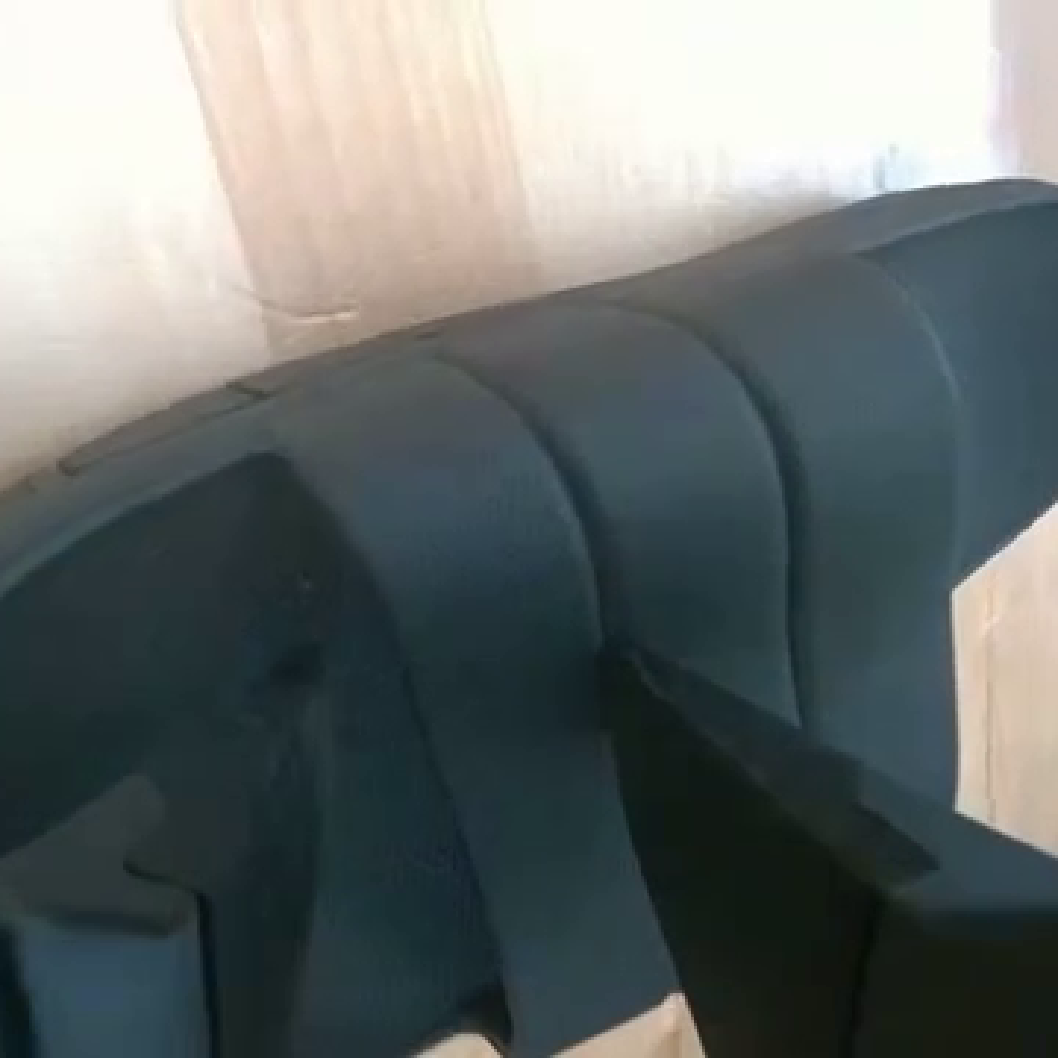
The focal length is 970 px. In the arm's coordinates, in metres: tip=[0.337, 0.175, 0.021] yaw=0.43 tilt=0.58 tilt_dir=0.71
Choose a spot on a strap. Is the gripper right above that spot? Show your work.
Strap: at (480, 559)
Spot straight below the gripper: (494, 689)
Error right in the picture ~ -0.004 m
Error up in the picture ~ 0.016 m
Picture right, in the arm's axes = (cos(yaw), sin(yaw)) = (cos(0.43), sin(0.43)) = (0.909, 0.417)
Picture up, in the arm's axes = (-sin(yaw), cos(yaw)) = (-0.417, 0.909)
Move = error right * picture right + error up * picture up = -0.004 * (0.909, 0.417) + 0.016 * (-0.417, 0.909) = (-0.010, 0.013) m
New position = tip + move = (0.337, 0.175) + (-0.010, 0.013) = (0.327, 0.188) m
Length of the move = sqrt((-0.010)**2 + 0.013**2) = 0.016 m
Lined up (within 0.02 m)? 0.016 < 0.02, so yes
